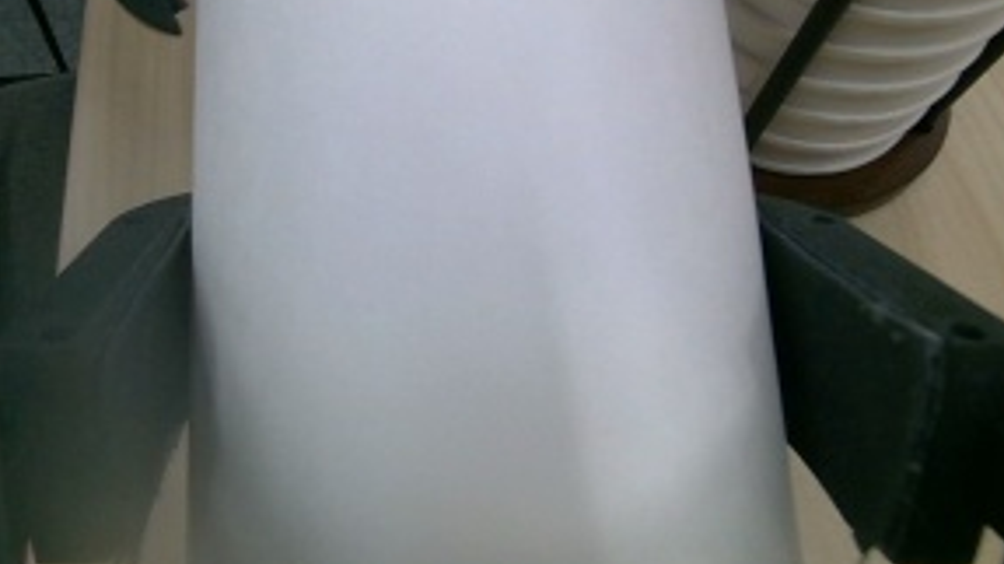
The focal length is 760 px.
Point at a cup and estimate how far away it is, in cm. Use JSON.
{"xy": [481, 197], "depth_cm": 7.1}
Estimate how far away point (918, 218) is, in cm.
23.4
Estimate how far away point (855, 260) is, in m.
0.078
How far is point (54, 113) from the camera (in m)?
0.360
